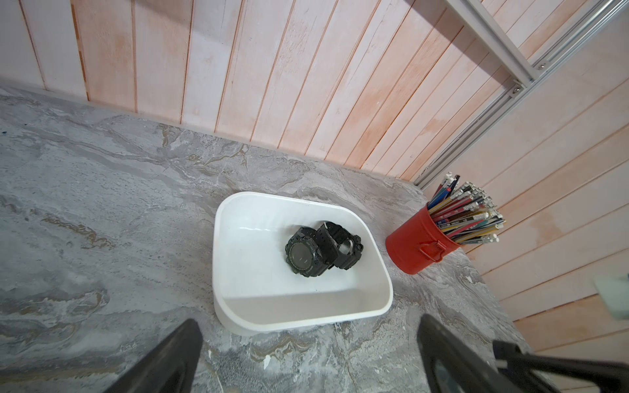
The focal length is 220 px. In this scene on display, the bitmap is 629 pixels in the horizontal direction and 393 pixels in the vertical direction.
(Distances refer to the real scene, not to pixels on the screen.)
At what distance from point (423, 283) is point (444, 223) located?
144 mm

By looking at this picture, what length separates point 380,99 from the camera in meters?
0.508

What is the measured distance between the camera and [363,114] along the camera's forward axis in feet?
1.721

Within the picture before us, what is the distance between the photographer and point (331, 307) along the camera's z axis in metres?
0.314

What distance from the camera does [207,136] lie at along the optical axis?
417 mm

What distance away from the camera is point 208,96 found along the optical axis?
41.3 centimetres

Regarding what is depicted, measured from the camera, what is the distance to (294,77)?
42.5 centimetres

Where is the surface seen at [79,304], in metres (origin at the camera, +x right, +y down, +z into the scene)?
(-0.214, 0.091, 0.205)

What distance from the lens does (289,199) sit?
1.058ft

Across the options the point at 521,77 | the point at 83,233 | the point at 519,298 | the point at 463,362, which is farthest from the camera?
the point at 519,298

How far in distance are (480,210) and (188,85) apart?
0.524m

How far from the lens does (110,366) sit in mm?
191

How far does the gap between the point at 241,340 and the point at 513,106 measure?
798 millimetres

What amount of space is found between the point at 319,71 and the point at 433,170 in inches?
20.34

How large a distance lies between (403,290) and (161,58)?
1.847 feet

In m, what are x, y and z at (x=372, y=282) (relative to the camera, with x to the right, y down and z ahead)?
(0.096, 0.116, 0.334)

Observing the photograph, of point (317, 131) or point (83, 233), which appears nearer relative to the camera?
point (83, 233)

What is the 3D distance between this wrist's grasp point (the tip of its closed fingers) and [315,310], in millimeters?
225

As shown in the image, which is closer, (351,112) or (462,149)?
(351,112)

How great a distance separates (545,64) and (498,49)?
0.189m

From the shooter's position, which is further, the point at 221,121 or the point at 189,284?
the point at 221,121

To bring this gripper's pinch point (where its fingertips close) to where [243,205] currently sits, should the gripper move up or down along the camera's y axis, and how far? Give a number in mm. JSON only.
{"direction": "up", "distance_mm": 44}

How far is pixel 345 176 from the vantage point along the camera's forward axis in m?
0.563

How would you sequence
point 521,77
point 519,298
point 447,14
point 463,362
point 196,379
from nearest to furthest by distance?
1. point 463,362
2. point 196,379
3. point 447,14
4. point 521,77
5. point 519,298

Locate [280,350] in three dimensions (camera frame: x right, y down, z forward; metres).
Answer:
(-0.033, 0.164, 0.259)

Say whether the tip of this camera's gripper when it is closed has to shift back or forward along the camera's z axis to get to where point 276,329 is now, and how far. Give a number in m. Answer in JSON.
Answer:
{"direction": "forward", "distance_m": 0.112}

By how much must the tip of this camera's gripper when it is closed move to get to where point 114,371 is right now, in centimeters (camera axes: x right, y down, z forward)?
(-16.9, 8.8, 9.5)
